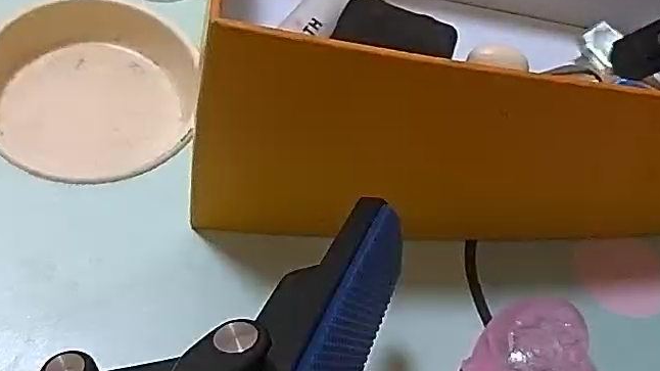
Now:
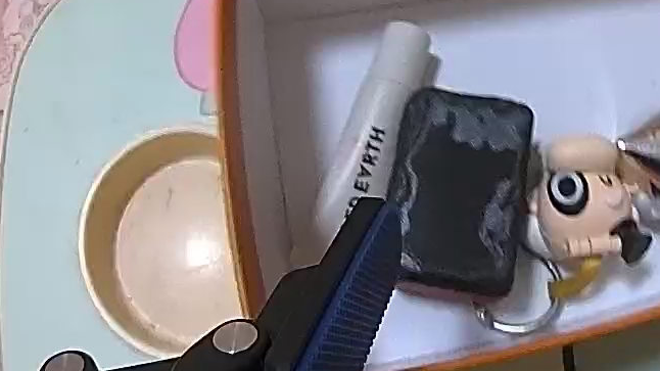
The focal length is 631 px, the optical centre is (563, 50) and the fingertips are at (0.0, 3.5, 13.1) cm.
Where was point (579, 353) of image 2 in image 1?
[482, 250]
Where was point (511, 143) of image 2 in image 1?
[436, 43]
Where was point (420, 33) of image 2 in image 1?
out of view
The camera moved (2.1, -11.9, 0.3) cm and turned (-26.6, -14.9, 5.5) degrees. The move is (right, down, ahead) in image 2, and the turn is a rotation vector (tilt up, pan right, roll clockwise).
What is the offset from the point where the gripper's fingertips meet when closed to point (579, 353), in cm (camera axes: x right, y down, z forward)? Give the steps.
Same point in image 1: (482, 250)
Lens distortion: large, but it has little effect on this depth
With the camera's turn undone = (482, 250) rotated by (26.6, 14.9, -5.5) degrees = (655, -53)
Shift in y = -53 - 353 = -406 px
Pixels from centre = -53 - 50 = -103 px
Depth = (focal length * move down - pixels from centre * move ahead) / shift = (631 * (-11.9) - (-103) * 0.3) / (-406) = (-7508.9 - (-30.9)) / (-406) = -7478 / (-406) = 18.4 cm
Right of the camera: about 0.5 cm
Down from the camera: about 9.6 cm
From the fingertips = (right, down, depth) - fingertips = (0.5, 9.6, 18.4) - (0.0, 3.5, 13.1) = (0.5, 6.1, 5.3) cm
Between the fingers? no
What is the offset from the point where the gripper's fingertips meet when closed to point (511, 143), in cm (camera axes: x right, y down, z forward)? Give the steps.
Same point in image 1: (436, 43)
Lens distortion: small
With the camera's turn undone = (436, 43) rotated by (26.6, 14.9, -5.5) degrees = (584, -267)
Shift in y = -267 - 143 = -410 px
Pixels from centre = -267 - 50 = -317 px
Depth = (focal length * move down - pixels from centre * move ahead) / shift = (631 * (-11.9) - (-317) * 0.3) / (-410) = (-7508.9 - (-95.1)) / (-410) = -7413.8 / (-410) = 18.1 cm
Right of the camera = (x - centre x) * depth / focal length = (511 - 563) * 18.1 / 631 = -1.5 cm
Down from the camera = (y - centre y) * depth / focal length = (143 - 50) * 18.1 / 631 = 2.7 cm
From the fingertips = (right, down, depth) - fingertips = (-1.5, 2.7, 18.1) - (0.0, 3.5, 13.1) = (-1.5, -0.8, 5.0) cm
Between the fingers? no
